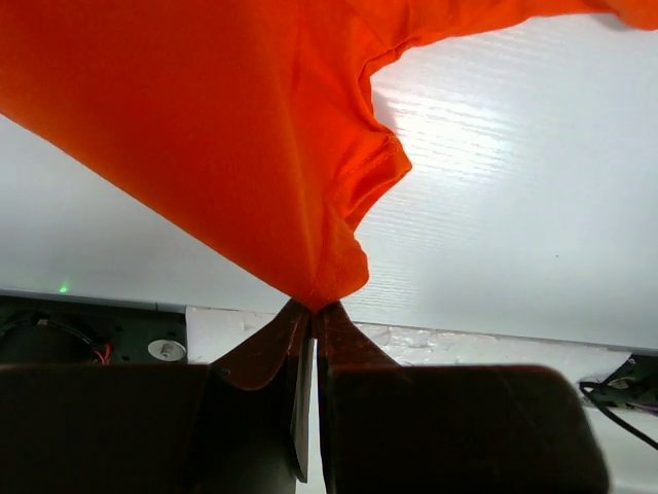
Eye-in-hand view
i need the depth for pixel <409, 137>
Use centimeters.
About 22.2 centimeters.
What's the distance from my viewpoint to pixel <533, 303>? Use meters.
0.325 meters from the camera.
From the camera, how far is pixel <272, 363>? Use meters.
That's 0.080 meters.
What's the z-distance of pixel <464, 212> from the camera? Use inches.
The camera is 10.2 inches from pixel <464, 212>.
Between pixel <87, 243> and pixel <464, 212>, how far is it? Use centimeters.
Straight line: 24.8 centimeters.
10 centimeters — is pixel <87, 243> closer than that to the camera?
nope
